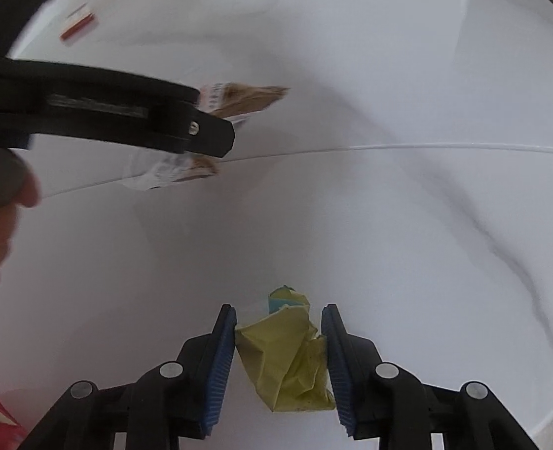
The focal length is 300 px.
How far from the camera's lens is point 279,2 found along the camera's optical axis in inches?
11.75

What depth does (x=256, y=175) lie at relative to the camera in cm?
20.3

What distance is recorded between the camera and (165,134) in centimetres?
9.8

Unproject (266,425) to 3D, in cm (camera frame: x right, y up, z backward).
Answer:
(-0.6, -11.1, -14.3)

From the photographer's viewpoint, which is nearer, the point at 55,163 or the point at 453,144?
the point at 453,144

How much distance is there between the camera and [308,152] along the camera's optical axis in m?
0.206

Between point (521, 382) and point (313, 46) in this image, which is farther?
point (313, 46)

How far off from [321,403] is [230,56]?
0.289 m

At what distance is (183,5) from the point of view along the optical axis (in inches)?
13.46

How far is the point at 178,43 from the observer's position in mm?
293

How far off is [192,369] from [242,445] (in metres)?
0.105

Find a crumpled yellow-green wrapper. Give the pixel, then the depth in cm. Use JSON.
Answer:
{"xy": [289, 357], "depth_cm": 9.9}

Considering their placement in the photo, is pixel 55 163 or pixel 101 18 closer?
pixel 55 163

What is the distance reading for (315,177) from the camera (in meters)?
0.196

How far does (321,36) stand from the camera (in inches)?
10.10

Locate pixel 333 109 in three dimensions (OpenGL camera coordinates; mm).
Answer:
(43, 87, -217)

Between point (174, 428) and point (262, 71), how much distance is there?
26.3 cm

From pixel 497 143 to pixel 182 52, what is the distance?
314mm
